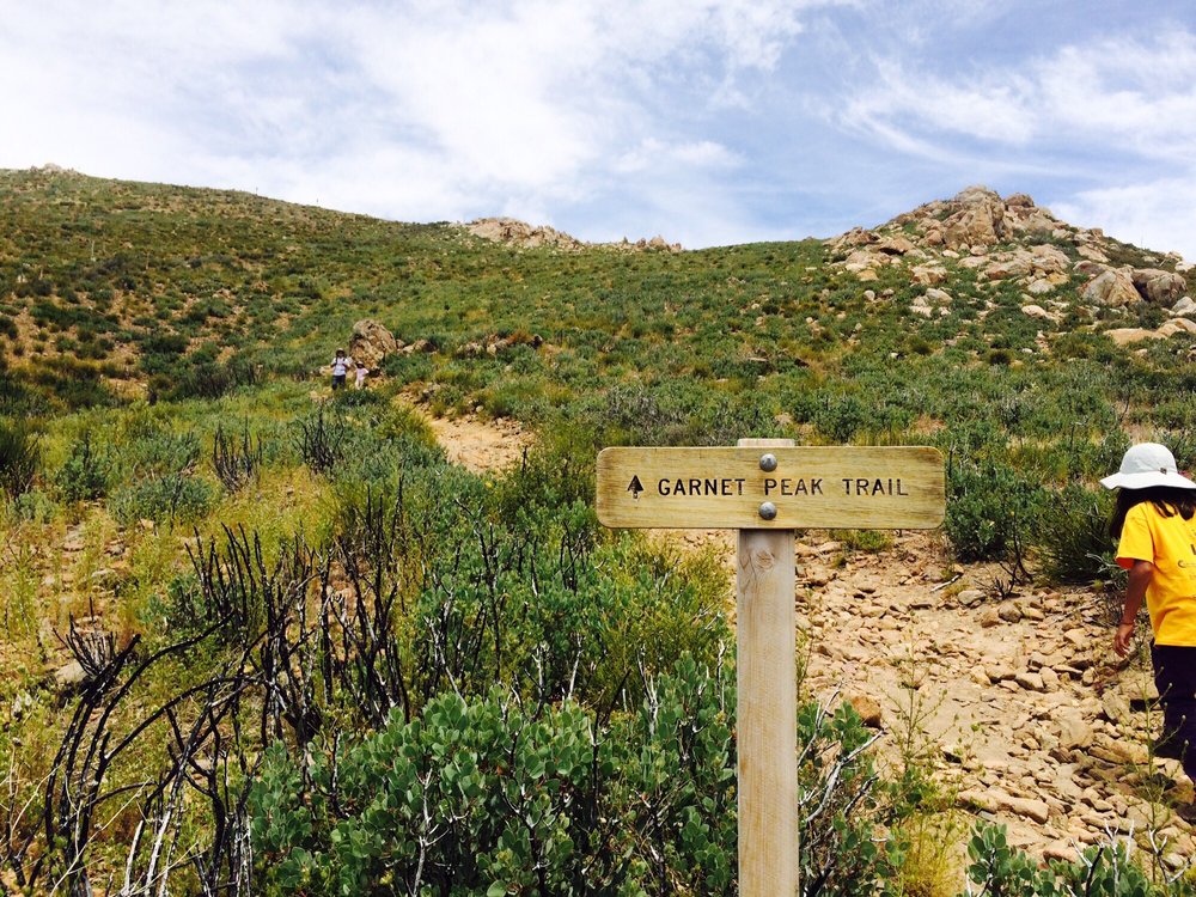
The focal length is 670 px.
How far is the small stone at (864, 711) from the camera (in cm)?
372.9
